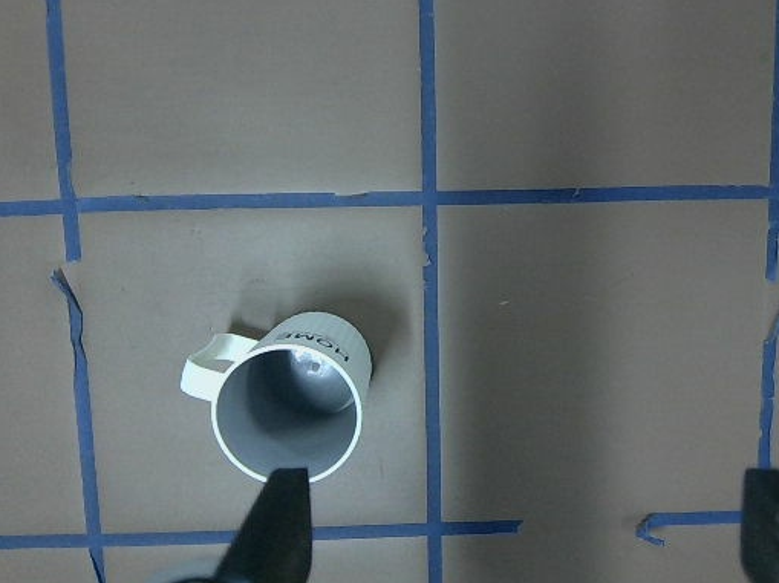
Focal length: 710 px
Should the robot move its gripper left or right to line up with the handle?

left

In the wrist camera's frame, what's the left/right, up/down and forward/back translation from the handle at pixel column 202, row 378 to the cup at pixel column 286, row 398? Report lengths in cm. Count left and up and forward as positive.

-3.6, -2.7, +6.2

